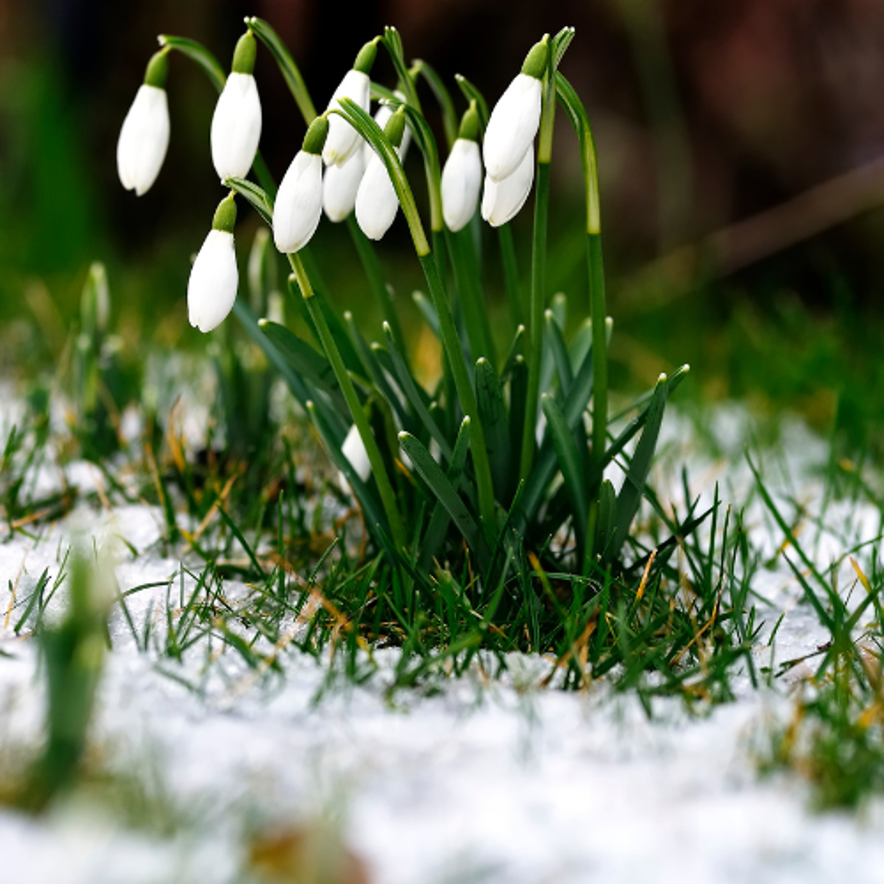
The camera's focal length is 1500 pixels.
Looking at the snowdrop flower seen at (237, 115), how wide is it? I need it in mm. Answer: 9 millimetres
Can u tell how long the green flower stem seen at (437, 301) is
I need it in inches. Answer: 3.8 inches
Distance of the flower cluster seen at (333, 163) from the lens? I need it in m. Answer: 0.286 metres
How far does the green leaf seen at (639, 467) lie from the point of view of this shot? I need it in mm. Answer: 307 millimetres
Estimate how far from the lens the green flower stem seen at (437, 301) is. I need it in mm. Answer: 285 millimetres
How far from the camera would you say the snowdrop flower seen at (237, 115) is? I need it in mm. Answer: 278 millimetres
